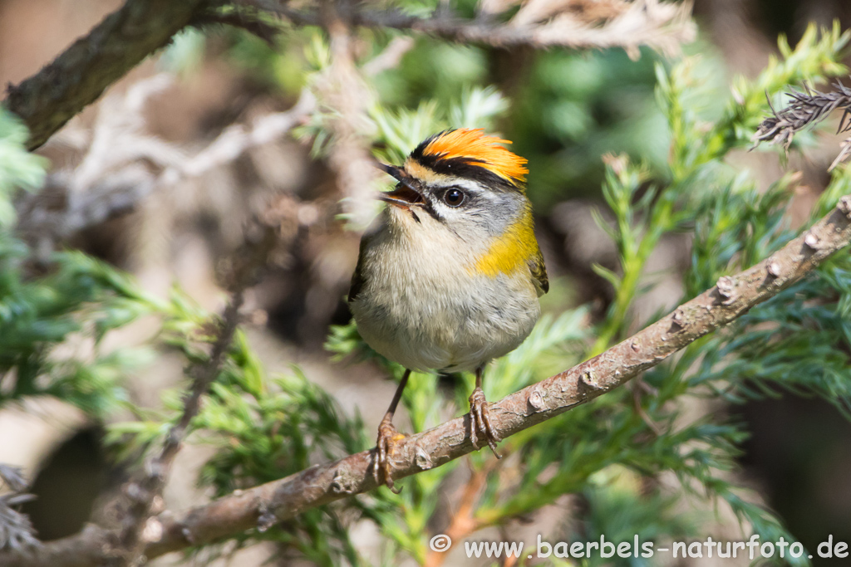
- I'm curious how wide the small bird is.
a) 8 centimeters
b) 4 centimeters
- b) 4 centimeters
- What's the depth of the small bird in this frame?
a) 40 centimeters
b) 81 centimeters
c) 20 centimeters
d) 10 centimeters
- c) 20 centimeters
